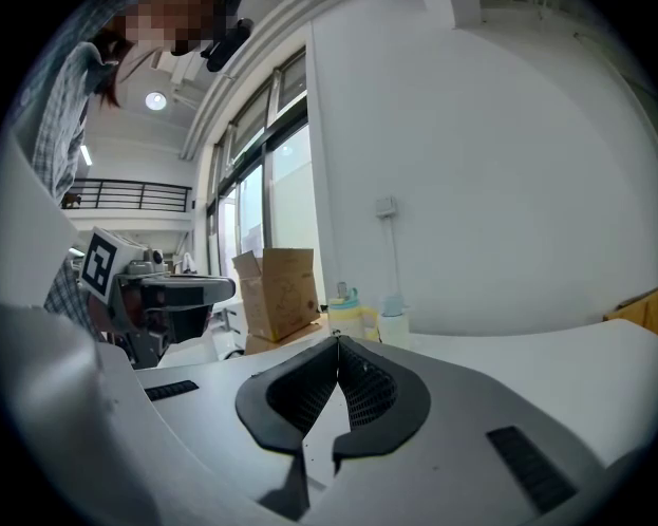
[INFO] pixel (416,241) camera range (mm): 576
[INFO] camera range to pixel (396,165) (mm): 594
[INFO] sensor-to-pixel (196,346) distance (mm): 1031
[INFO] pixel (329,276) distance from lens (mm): 811
